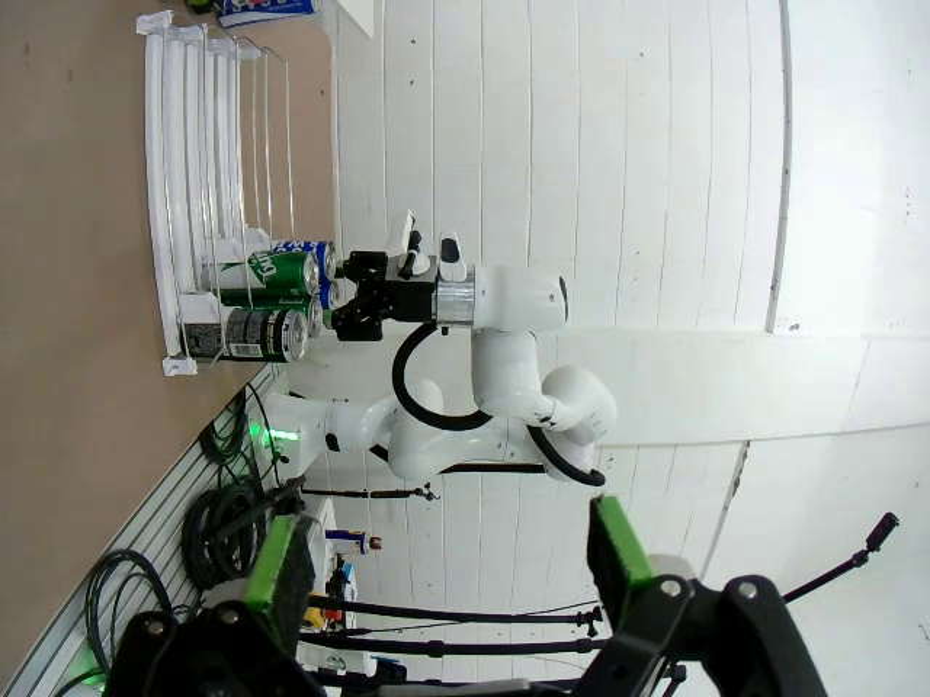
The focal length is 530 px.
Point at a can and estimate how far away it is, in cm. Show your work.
Position in the image: (269, 272)
Endpoints: (268, 251), (268, 294)
Size in pixels = 294 - 251 = 43 px
Real size ≈ 4.8 cm
Distance = focal length * real size / size in pixels = 530 * 4.8 / 43 = 59.2 cm
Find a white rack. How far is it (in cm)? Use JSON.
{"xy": [201, 68], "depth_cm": 49.4}
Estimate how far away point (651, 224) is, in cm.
209.0
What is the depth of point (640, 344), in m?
2.265
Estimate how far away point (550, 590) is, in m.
2.805
